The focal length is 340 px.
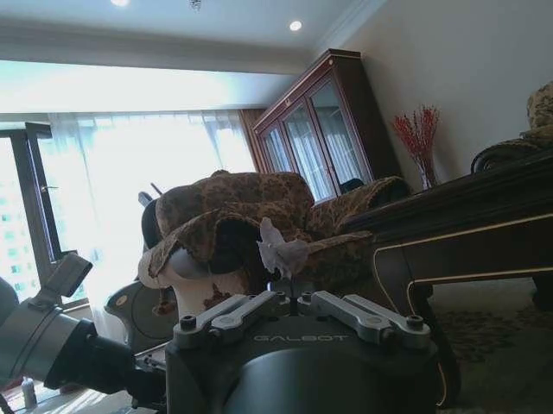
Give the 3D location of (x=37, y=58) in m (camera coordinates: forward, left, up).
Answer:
(2.512, 1.763, 1.138)

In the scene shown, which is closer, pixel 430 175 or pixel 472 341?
pixel 472 341

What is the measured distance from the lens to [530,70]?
2208mm

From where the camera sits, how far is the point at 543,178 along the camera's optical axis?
0.550m

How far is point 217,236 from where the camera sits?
109.4 centimetres

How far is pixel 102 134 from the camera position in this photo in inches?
138.57

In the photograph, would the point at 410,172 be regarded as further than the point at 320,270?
Yes

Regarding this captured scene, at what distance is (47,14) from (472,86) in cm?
317.4

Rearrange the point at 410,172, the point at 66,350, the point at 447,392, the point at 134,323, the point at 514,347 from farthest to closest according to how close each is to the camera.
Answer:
the point at 410,172 → the point at 134,323 → the point at 514,347 → the point at 447,392 → the point at 66,350

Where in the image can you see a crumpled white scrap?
(278, 252)

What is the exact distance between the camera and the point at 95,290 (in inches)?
122.84

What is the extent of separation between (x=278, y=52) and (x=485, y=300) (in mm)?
3199

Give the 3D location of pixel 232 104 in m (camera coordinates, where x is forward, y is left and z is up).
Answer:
(4.171, 0.489, 1.295)

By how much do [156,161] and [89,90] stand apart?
37.40 inches

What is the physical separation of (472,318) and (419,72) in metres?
2.247

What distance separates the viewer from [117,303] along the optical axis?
2.505 meters

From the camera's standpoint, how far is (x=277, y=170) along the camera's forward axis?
13.610ft

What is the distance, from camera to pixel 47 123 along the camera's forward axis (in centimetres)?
329.8
